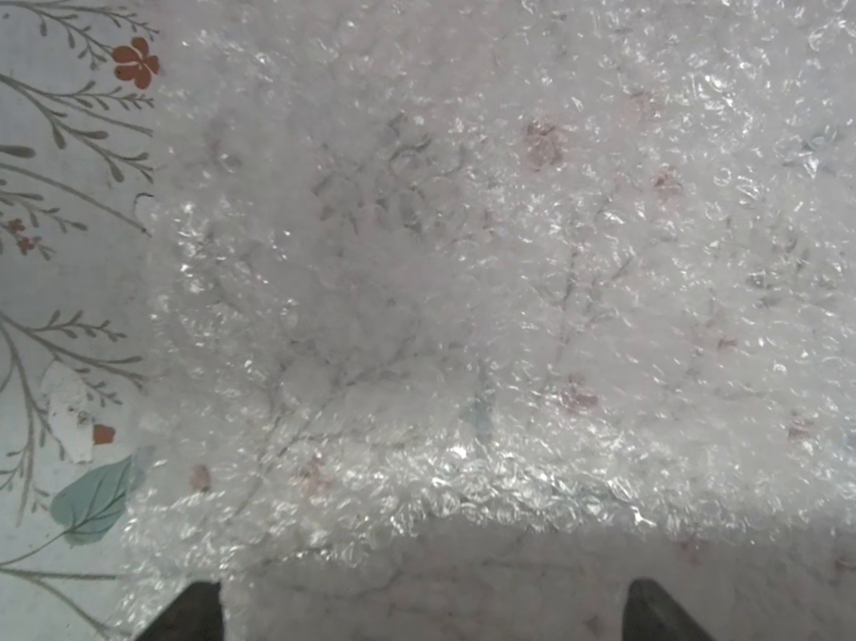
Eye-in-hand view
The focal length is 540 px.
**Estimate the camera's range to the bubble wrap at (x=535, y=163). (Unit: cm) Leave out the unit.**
17.3

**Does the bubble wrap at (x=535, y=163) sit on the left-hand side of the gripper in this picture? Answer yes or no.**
No.

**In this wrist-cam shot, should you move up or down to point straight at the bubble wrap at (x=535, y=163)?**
up

